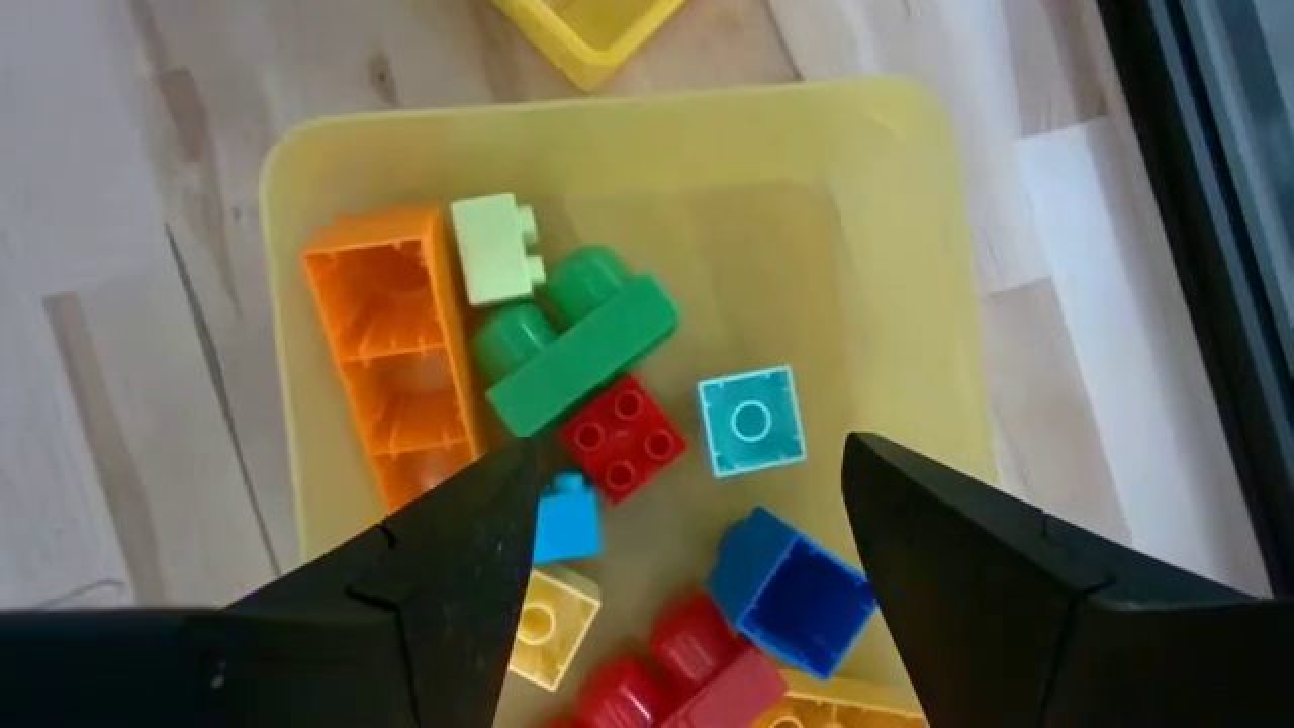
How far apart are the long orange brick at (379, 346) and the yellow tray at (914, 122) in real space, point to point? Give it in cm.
16.8cm or so.

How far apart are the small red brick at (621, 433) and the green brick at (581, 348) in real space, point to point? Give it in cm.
3.1cm or so.

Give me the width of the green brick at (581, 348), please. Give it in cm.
About 2.0cm.

